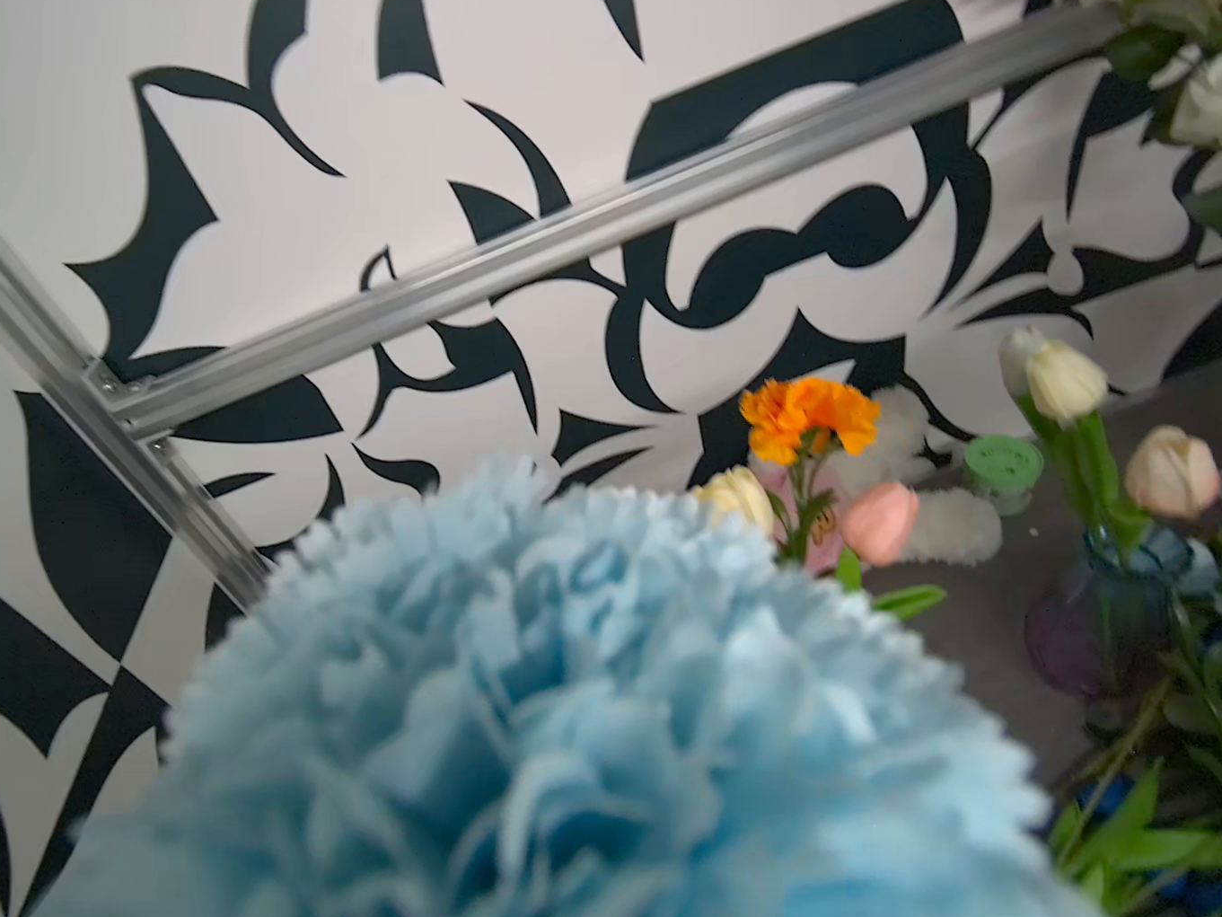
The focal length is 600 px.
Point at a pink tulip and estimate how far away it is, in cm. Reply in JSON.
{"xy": [879, 520], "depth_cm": 31.3}
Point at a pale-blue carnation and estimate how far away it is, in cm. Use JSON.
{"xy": [560, 773], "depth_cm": 5.3}
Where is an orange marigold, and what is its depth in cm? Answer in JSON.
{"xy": [808, 414], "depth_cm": 33.4}
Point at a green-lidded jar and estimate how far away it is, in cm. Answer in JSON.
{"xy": [1004, 462], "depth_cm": 62.2}
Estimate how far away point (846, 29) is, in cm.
46.1
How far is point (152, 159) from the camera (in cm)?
40.2
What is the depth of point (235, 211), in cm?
43.0
